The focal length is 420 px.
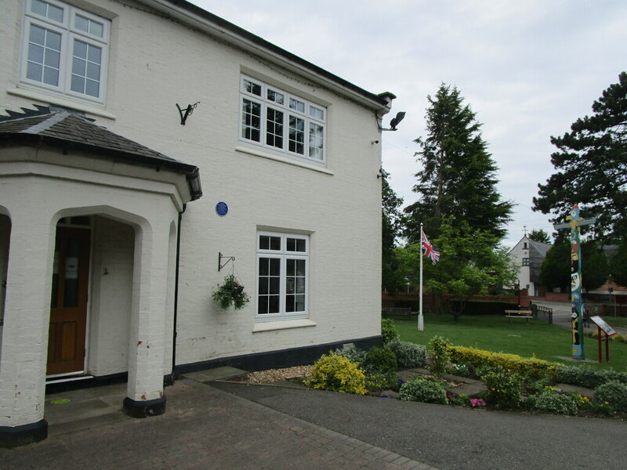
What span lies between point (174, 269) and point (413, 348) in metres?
6.28

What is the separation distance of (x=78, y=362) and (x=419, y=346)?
776cm

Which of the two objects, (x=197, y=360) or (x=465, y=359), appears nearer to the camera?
(x=197, y=360)

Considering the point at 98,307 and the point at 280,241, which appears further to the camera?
the point at 280,241

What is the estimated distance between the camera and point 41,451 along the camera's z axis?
13.4 ft

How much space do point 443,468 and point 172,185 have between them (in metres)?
4.54

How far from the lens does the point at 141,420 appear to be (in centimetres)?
499

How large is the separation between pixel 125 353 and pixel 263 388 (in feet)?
7.49

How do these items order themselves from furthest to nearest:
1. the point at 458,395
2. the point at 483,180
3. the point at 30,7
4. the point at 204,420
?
the point at 483,180
the point at 458,395
the point at 30,7
the point at 204,420

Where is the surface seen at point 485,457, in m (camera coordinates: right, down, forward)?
(1.85, 2.39, 4.50)

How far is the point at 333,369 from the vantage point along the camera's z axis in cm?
738

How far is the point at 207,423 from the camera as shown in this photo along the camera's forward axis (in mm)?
5012

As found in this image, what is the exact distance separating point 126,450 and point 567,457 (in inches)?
186

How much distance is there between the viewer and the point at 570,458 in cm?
461

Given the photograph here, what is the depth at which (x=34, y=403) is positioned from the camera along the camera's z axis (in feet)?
14.0

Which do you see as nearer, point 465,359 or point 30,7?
point 30,7

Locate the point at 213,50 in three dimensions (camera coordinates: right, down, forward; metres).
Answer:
(-1.95, -3.61, 8.20)

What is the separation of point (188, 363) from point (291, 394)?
207 centimetres

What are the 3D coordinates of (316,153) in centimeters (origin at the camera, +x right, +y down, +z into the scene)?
(7, -202, 1034)

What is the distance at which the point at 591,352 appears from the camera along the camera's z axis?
588 inches

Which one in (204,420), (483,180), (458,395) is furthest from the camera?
(483,180)

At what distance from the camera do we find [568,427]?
19.2ft

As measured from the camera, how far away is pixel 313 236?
389 inches
